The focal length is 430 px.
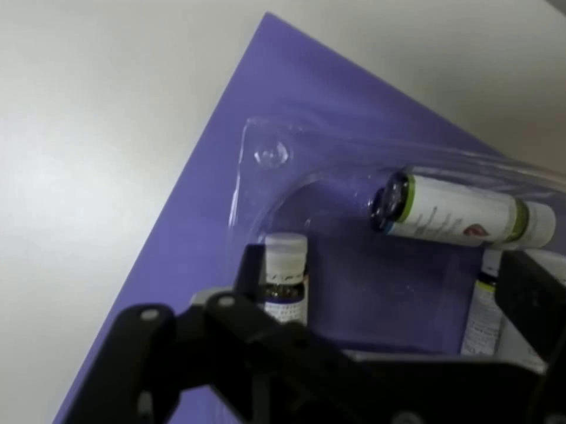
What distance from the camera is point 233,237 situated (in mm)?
235

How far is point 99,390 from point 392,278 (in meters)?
0.189

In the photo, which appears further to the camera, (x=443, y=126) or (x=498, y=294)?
(x=443, y=126)

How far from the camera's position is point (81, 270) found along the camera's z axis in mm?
233

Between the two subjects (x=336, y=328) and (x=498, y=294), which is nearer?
(x=498, y=294)

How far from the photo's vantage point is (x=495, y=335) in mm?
225

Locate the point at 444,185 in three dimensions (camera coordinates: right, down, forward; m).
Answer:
(0.076, -0.012, 0.200)

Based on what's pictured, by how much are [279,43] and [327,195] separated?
8.3cm

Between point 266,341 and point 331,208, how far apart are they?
15.1cm

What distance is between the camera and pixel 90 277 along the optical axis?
0.769ft

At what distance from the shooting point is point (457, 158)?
0.781 feet

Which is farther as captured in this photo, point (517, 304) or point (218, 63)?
point (218, 63)

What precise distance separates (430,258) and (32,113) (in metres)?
0.223

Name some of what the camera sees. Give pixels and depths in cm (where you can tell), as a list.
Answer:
- green band [520,220]
- white-capped bottle [286,276]: 20.3 cm

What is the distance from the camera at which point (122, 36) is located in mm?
217

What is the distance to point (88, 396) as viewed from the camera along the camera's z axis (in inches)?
3.29

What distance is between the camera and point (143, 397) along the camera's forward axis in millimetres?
84

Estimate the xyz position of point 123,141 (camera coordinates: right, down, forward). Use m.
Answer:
(-0.081, -0.036, 0.224)
